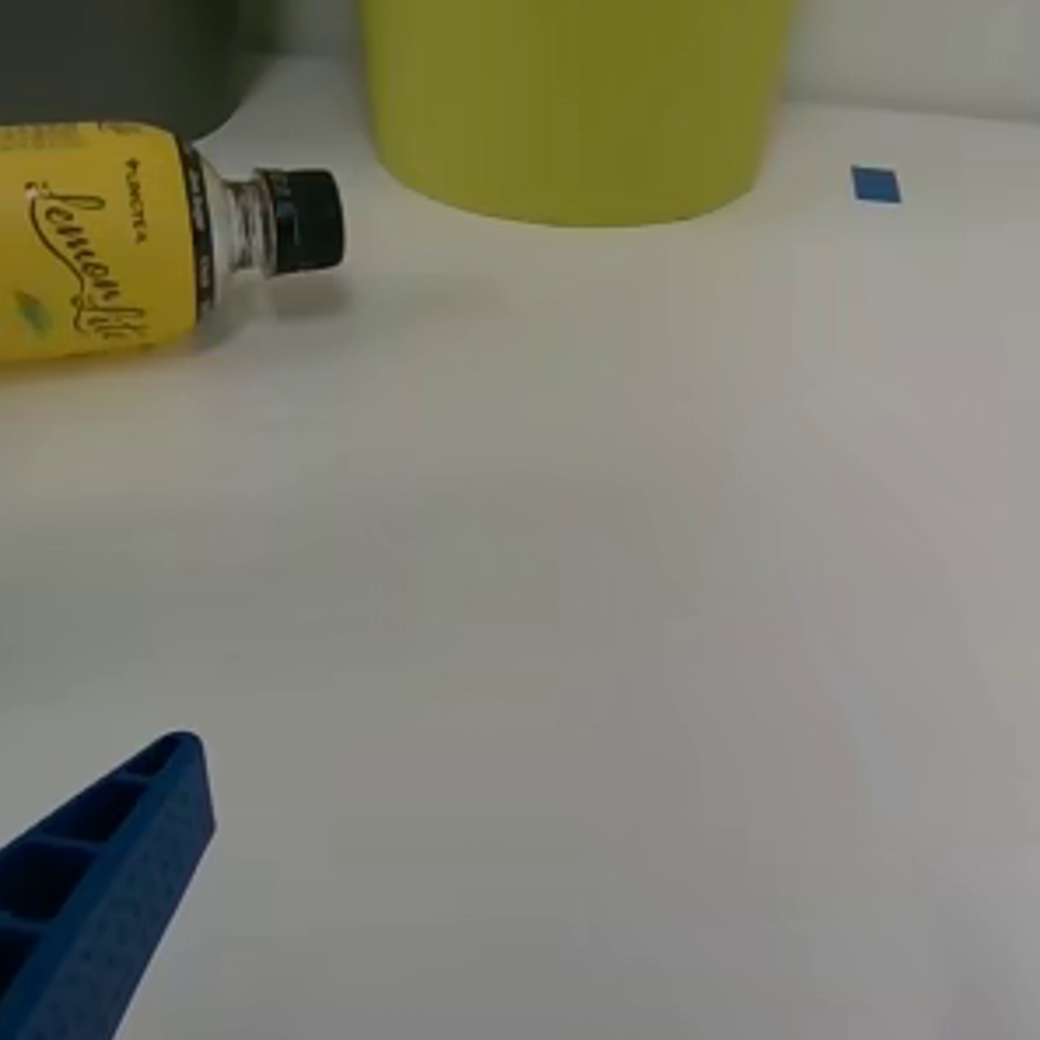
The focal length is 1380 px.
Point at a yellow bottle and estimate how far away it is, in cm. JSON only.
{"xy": [5, 243], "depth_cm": 34.9}
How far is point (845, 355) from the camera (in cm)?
44.1
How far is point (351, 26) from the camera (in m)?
0.634
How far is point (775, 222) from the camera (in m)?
0.528
